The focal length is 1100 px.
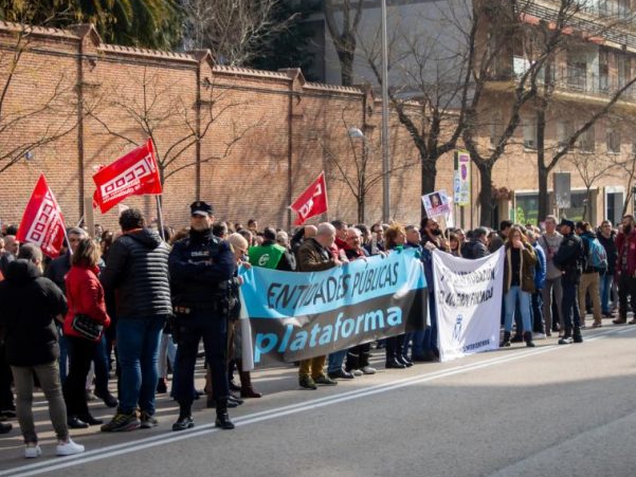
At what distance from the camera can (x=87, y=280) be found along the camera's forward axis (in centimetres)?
980

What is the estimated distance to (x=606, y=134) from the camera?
51.3 m

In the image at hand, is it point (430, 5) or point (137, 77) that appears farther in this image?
point (430, 5)

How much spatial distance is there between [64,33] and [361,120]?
1349cm

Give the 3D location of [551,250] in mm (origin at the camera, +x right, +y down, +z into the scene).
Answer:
(3918, 195, 18291)

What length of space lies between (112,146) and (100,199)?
12710 millimetres

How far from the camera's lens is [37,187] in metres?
13.6

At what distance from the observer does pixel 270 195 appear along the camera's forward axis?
33207 mm

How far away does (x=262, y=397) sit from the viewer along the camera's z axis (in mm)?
12140

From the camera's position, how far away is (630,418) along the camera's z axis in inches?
404

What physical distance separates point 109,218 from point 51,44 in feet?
14.3

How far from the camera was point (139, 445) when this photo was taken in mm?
9379

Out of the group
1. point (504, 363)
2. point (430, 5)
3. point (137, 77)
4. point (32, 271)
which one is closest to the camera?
point (32, 271)

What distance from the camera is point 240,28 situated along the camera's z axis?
1613 inches

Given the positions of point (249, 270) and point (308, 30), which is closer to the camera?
point (249, 270)

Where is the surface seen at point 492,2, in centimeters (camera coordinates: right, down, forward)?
(545, -736, 3406)

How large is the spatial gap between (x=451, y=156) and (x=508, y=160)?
4827 mm

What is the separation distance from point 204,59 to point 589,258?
14.4 meters

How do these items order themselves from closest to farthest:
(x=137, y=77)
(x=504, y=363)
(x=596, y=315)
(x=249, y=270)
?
(x=249, y=270) → (x=504, y=363) → (x=596, y=315) → (x=137, y=77)

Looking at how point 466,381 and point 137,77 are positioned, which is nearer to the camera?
point 466,381

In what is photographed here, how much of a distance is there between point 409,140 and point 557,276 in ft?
70.9

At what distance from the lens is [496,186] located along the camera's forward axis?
4368cm

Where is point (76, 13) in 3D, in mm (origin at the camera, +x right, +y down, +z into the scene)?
(-6240, -5831, 28402)
